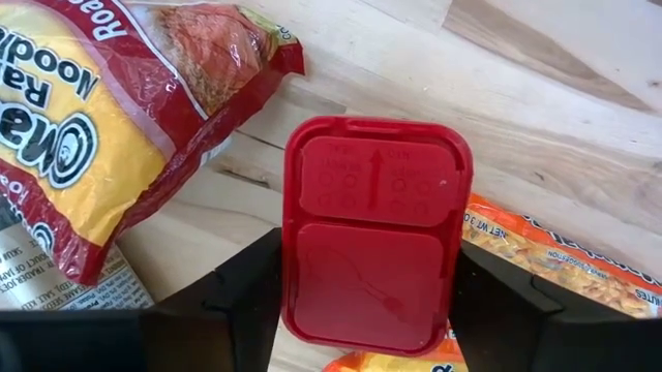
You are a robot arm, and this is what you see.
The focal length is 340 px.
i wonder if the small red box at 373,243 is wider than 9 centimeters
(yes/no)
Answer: No
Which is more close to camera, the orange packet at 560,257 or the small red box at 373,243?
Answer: The small red box
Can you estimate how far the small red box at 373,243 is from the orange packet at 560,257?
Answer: 113 millimeters
